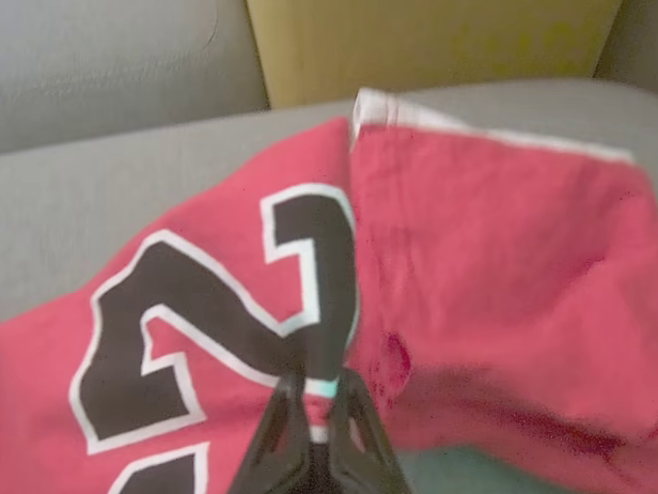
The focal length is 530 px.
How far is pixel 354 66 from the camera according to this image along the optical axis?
0.469 meters

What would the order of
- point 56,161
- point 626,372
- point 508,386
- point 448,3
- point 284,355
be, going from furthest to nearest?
point 448,3, point 56,161, point 626,372, point 508,386, point 284,355

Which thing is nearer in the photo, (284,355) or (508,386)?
(284,355)

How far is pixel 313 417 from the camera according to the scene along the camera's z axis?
3.27 inches

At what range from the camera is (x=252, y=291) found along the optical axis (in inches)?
3.84

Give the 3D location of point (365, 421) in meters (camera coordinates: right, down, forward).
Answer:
(0.006, 0.028, 0.082)

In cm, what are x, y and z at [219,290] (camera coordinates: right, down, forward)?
(-2.1, 0.8, 10.0)

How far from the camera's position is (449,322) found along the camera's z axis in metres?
0.185

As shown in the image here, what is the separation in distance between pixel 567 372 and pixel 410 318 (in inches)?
2.27

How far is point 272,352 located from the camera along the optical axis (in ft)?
0.304

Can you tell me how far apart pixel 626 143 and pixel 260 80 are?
0.349m

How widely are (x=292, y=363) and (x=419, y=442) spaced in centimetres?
9.5

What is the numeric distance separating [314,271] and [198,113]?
465mm

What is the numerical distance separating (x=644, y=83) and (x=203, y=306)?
511 millimetres

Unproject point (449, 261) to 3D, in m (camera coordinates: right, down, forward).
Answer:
(0.047, 0.006, 0.208)

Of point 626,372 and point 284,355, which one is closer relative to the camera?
point 284,355

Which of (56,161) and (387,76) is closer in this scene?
(56,161)

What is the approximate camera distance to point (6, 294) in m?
0.259

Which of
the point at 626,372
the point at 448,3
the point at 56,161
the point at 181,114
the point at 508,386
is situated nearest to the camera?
the point at 508,386

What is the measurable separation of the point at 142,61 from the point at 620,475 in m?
0.495

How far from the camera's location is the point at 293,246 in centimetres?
9.9

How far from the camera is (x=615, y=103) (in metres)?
0.404

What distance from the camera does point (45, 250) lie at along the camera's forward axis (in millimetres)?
281
